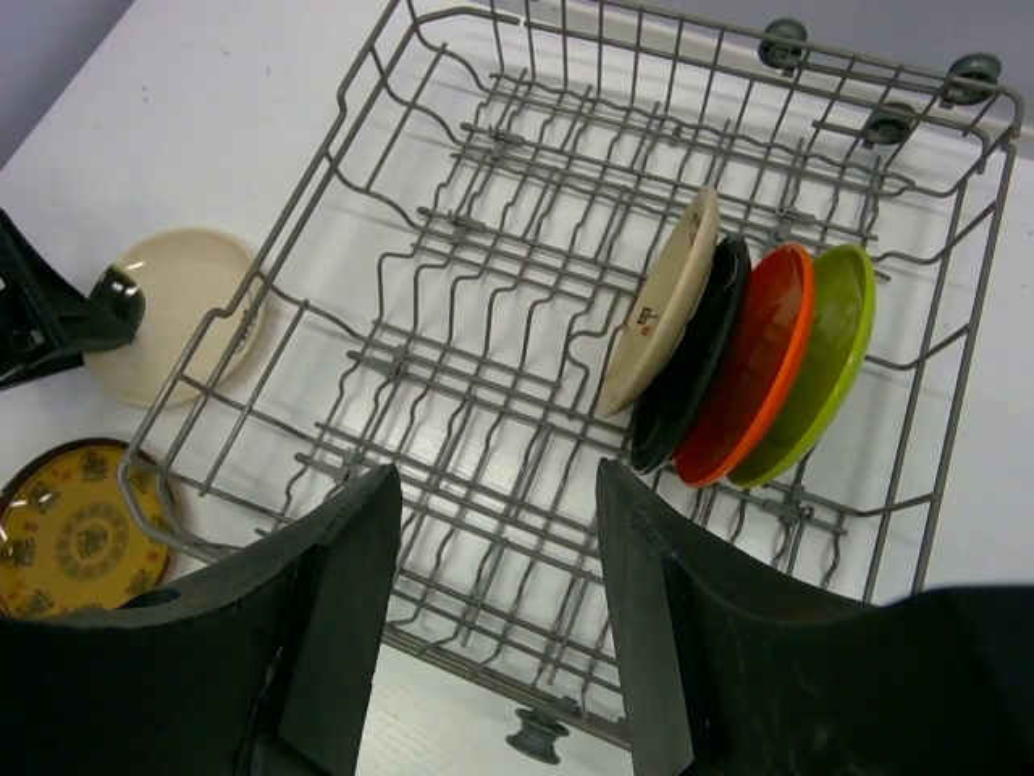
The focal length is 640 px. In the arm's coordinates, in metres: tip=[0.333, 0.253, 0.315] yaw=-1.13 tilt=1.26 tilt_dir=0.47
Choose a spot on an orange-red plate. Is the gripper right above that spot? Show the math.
Orange-red plate: at (752, 387)
Where the gripper would land: (559, 586)
Error right in the image ≈ 0.105 m
Error up in the image ≈ 0.082 m
Image right, in the arm's axes = (cos(yaw), sin(yaw)) = (cos(-1.13), sin(-1.13)) = (0.427, -0.904)
Image up, in the arm's axes = (-sin(yaw), cos(yaw)) = (0.904, 0.427)
Move = error right · image right + error up · image up = 0.105 · (0.427, -0.904) + 0.082 · (0.904, 0.427) = (0.119, -0.060) m
New position = tip + move = (0.333, 0.253) + (0.119, -0.060) = (0.452, 0.193) m
Length of the move = √(0.119² + (-0.060)²) = 0.133 m
Lined up (within 0.02 m)? 0.133 ≥ 0.02, so no
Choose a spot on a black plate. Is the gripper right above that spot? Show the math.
Black plate: at (666, 408)
Where the gripper would land: (559, 586)
Error right in the image ≈ 0.064 m
Error up in the image ≈ 0.079 m
Image right, in the arm's axes = (cos(yaw), sin(yaw)) = (cos(-1.13), sin(-1.13)) = (0.427, -0.904)
Image up, in the arm's axes = (-sin(yaw), cos(yaw)) = (0.904, 0.427)
Move = error right · image right + error up · image up = 0.064 · (0.427, -0.904) + 0.079 · (0.904, 0.427) = (0.099, -0.024) m
New position = tip + move = (0.333, 0.253) + (0.099, -0.024) = (0.432, 0.229) m
Length of the move = √(0.099² + (-0.024)²) = 0.102 m
Lined up (within 0.02 m)? 0.102 ≥ 0.02, so no
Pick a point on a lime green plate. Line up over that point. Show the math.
Lime green plate: at (845, 283)
Where the gripper would land: (559, 586)
Error right in the image ≈ 0.161 m
Error up in the image ≈ 0.137 m
Image right, in the arm's axes = (cos(yaw), sin(yaw)) = (cos(-1.13), sin(-1.13)) = (0.427, -0.904)
Image up, in the arm's axes = (-sin(yaw), cos(yaw)) = (0.904, 0.427)
Move = error right · image right + error up · image up = 0.161 · (0.427, -0.904) + 0.137 · (0.904, 0.427) = (0.193, -0.087) m
New position = tip + move = (0.333, 0.253) + (0.193, -0.087) = (0.526, 0.166) m
Length of the move = √(0.193² + (-0.087)²) = 0.212 m
Lined up already (within 0.02 m)? 0.212 ≥ 0.02, so no
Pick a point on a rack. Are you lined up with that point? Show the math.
Rack: at (501, 177)
Where the gripper would land: (559, 586)
Error right in the image ≈ -0.034 m
Error up in the image ≈ 0.314 m
Image right, in the arm's axes = (cos(yaw), sin(yaw)) = (cos(-1.13), sin(-1.13)) = (0.427, -0.904)
Image up, in the arm's axes = (-sin(yaw), cos(yaw)) = (0.904, 0.427)
Move = error right · image right + error up · image up = -0.034 · (0.427, -0.904) + 0.314 · (0.904, 0.427) = (0.269, 0.165) m
New position = tip + move = (0.333, 0.253) + (0.269, 0.165) = (0.602, 0.418) m
Length of the move = √(0.269² + 0.165²) = 0.316 m
Lined up (within 0.02 m)? 0.316 ≥ 0.02, so no
